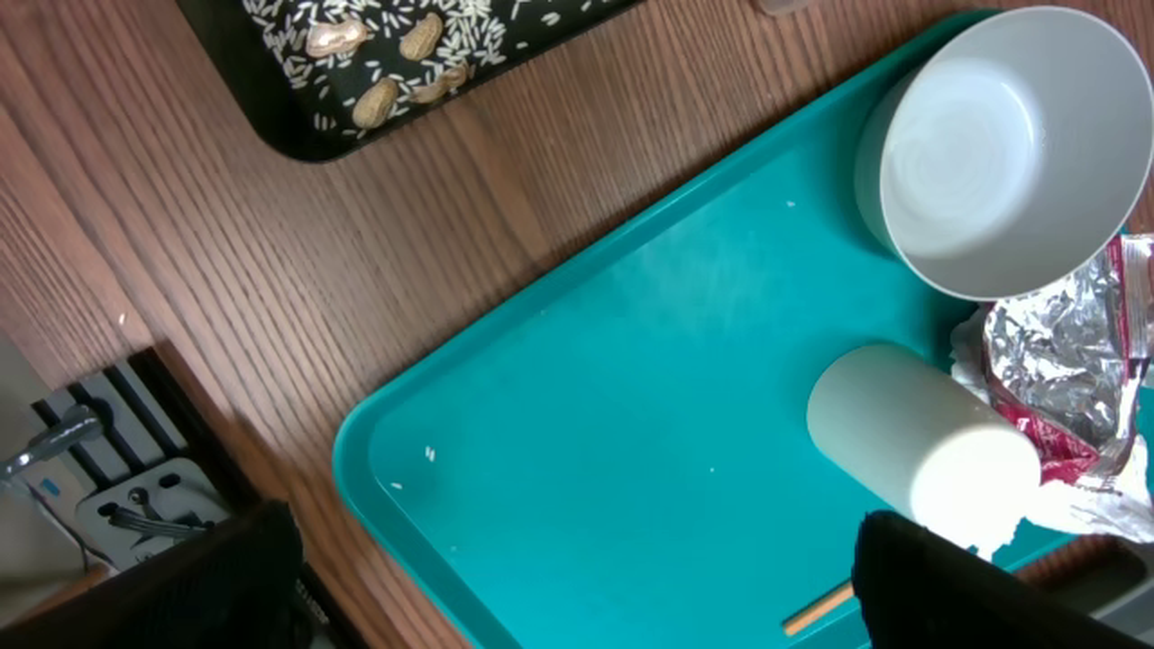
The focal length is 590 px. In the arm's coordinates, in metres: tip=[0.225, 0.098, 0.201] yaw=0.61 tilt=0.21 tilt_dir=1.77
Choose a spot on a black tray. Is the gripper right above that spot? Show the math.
Black tray: at (298, 116)
Spot straight below the gripper: (544, 285)
Error right in the image ≈ -0.110 m
Error up in the image ≈ 0.078 m
Image right, in the arm's axes = (cos(yaw), sin(yaw)) = (cos(0.61), sin(0.61)) = (0.820, 0.573)
Image up, in the arm's axes = (-sin(yaw), cos(yaw)) = (-0.573, 0.820)
Move = error right × image right + error up × image up = -0.110 × (0.820, 0.573) + 0.078 × (-0.573, 0.820) = (-0.135, 0.001) m
Target = tip + move = (0.225, 0.098) + (-0.135, 0.001) = (0.090, 0.099) m
Distance to move = √((-0.135)² + 0.001²) = 0.135 m
Lined up (within 0.02 m)? 0.135 ≥ 0.02, so no
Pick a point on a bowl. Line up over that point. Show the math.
Bowl: at (1007, 145)
Spot straight below the gripper: (544, 285)
Error right in the image ≈ 0.229 m
Error up in the image ≈ 0.071 m
Image right, in the arm's axes = (cos(yaw), sin(yaw)) = (cos(0.61), sin(0.61)) = (0.820, 0.573)
Image up, in the arm's axes = (-sin(yaw), cos(yaw)) = (-0.573, 0.820)
Move = error right × image right + error up × image up = 0.229 × (0.820, 0.573) + 0.071 × (-0.573, 0.820) = (0.147, 0.189) m
Target = tip + move = (0.225, 0.098) + (0.147, 0.189) = (0.372, 0.287) m
Distance to move = √(0.147² + 0.189²) = 0.239 m
Lined up to begin with (within 0.02 m)? 0.239 ≥ 0.02, so no
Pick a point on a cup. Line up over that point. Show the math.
Cup: at (904, 429)
Spot straight below the gripper: (544, 285)
Error right in the image ≈ 0.157 m
Error up in the image ≈ -0.053 m
Image right, in the arm's axes = (cos(yaw), sin(yaw)) = (cos(0.61), sin(0.61)) = (0.820, 0.573)
Image up, in the arm's axes = (-sin(yaw), cos(yaw)) = (-0.573, 0.820)
Move = error right × image right + error up × image up = 0.157 × (0.820, 0.573) + (-0.053) × (-0.573, 0.820) = (0.159, 0.047) m
Target = tip + move = (0.225, 0.098) + (0.159, 0.047) = (0.384, 0.145) m
Distance to move = √(0.159² + 0.047²) = 0.166 m
Lined up to begin with (within 0.02 m)? 0.166 ≥ 0.02, so no
